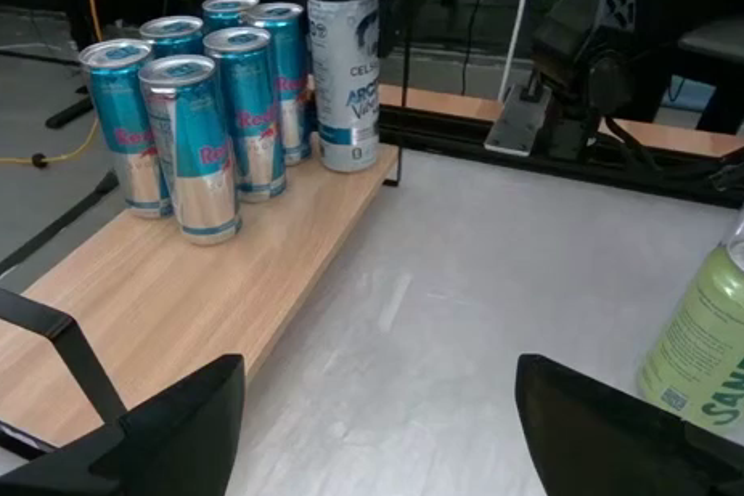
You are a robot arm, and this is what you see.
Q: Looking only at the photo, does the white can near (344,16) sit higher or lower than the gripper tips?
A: higher
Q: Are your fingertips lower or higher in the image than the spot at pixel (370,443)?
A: higher
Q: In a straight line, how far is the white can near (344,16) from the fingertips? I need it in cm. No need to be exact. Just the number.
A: 36
